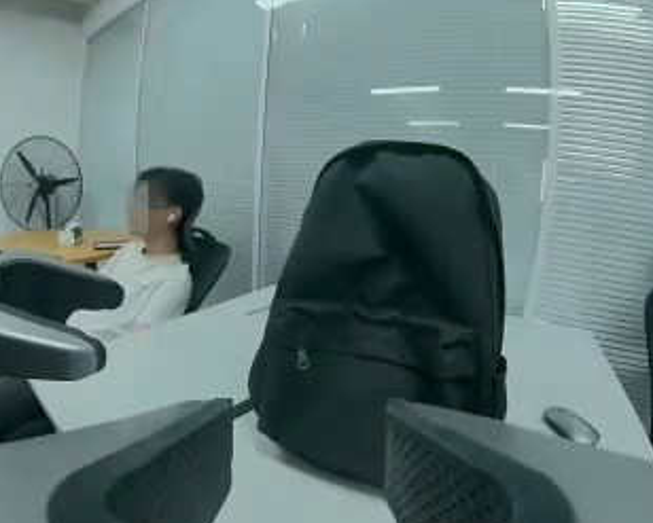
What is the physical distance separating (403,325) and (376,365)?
53 millimetres

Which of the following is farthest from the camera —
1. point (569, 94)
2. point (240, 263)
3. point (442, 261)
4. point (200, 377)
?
point (240, 263)

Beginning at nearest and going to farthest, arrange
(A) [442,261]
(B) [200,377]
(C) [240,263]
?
(A) [442,261]
(B) [200,377]
(C) [240,263]

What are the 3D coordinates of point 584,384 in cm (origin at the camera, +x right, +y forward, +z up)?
(54.0, 55.7, -26.1)

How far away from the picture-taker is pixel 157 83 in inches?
60.84

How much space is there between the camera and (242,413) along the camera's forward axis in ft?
1.456

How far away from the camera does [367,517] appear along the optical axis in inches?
11.84

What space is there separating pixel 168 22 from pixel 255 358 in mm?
2014

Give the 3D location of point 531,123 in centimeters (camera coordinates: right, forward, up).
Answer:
(61.4, 82.5, 40.2)

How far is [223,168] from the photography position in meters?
1.394

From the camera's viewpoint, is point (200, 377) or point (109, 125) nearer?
point (200, 377)

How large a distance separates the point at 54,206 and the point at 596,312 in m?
3.178

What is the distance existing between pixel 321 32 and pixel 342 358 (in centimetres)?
123.1

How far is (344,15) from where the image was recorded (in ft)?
3.362

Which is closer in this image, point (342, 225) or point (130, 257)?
point (342, 225)

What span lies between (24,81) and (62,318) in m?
3.057

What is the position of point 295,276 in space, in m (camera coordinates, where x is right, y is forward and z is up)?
(-0.035, 0.366, -0.017)

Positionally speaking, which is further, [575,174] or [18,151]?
[18,151]

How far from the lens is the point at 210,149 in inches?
55.78

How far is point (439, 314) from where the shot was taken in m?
0.311

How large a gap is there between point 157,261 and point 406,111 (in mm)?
949

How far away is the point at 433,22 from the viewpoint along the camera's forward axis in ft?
2.927

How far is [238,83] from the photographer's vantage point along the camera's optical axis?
1.284m
